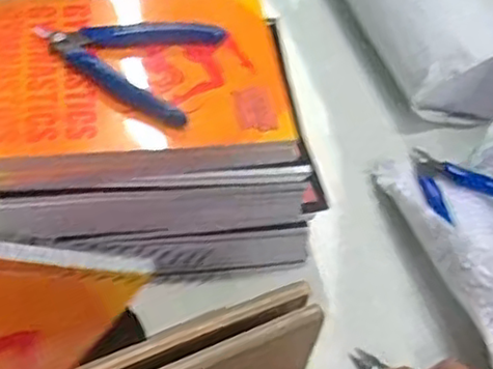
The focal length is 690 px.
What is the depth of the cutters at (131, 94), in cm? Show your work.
Edge pixels: (49, 49), (186, 116)
Real size ≈ 10.1 cm
Size in the image = √((186 - 49)² + (116 - 49)²) = 153 px
Depth = focal length × real size / size in the image = 690 × 10.1 / 153 = 45.5 cm
